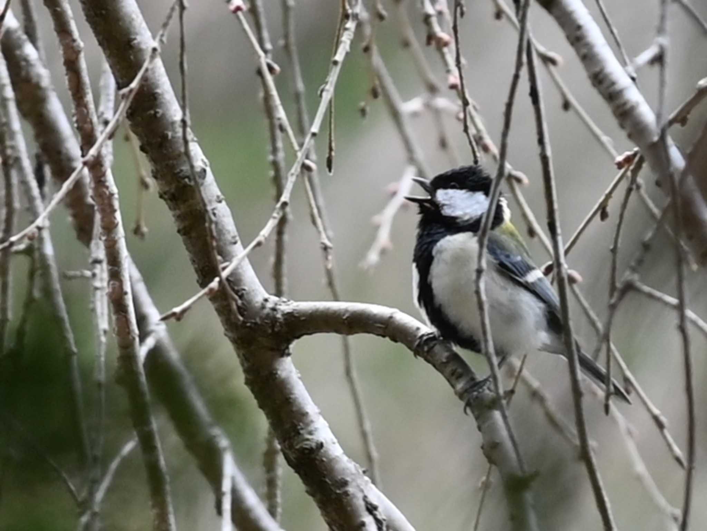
> I want to know how far the japanese tit is from the camera. I need it in inches.
Approx. 22.4 in
> What's the depth of pixel 468,328 in this frame, in inches?
Approx. 21.4 in
> Work out how far pixel 131,420 is from the camera's viewpoint. I need it in inches.
Approx. 12.5 in
> What is the distance between the camera and pixel 542,442, in inches?
Approx. 11.9 in
> In this picture, how far from the camera is pixel 408,411, in inches?
Approx. 29.2 in
> How far is pixel 131,420 from pixel 542,442, in inches?
Approx. 3.8 in
> Estimate the distance that separates the japanese tit seen at 503,274 and pixel 408,411. I need it in inches.
Approx. 7.6 in
